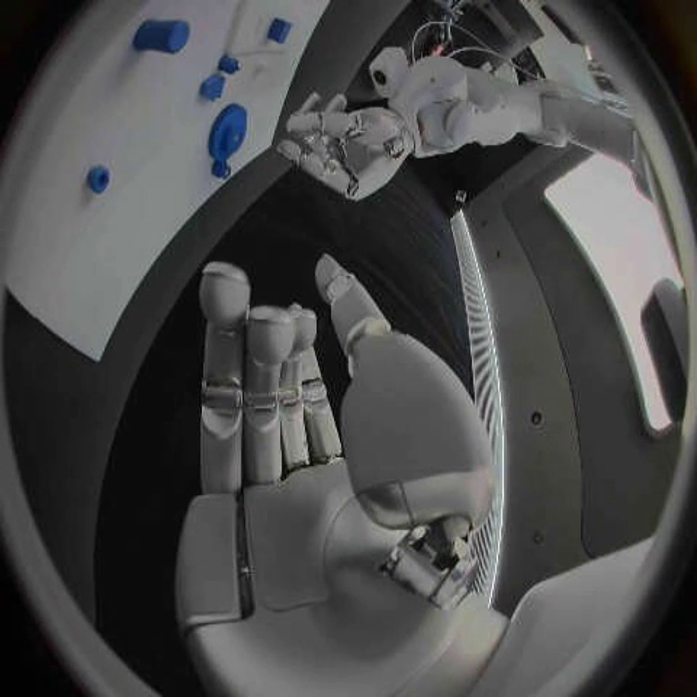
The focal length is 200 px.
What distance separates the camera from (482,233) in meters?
1.610

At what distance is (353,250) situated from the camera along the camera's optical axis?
93.7 centimetres

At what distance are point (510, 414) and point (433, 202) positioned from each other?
1.930 m

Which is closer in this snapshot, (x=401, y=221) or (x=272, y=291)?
(x=272, y=291)

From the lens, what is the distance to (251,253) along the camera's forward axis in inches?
25.60

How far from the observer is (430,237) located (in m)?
1.529

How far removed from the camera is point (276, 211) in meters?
0.744

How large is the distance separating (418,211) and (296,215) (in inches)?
50.87

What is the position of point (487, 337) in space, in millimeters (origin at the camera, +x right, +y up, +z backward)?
(1193, 70, -1347)

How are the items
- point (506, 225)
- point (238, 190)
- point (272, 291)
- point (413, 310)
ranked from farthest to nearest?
point (506, 225)
point (413, 310)
point (272, 291)
point (238, 190)

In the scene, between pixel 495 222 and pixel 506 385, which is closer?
pixel 506 385

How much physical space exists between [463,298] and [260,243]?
5.796ft

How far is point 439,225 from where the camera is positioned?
1765mm

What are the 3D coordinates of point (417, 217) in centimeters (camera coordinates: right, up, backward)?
(66.3, 91.6, -149.2)

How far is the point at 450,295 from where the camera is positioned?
4.815 feet

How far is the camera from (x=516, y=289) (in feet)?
3.914

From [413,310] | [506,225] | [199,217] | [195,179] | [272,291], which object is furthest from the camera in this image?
[506,225]

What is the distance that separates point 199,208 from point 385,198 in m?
1.391

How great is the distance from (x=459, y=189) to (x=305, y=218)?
2.191m

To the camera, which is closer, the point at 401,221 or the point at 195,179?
the point at 195,179

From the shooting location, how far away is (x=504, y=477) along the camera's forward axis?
36.11 inches

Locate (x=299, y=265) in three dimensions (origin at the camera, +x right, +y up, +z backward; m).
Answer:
(-0.166, 0.267, -0.750)

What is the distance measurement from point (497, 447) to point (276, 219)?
1.687m
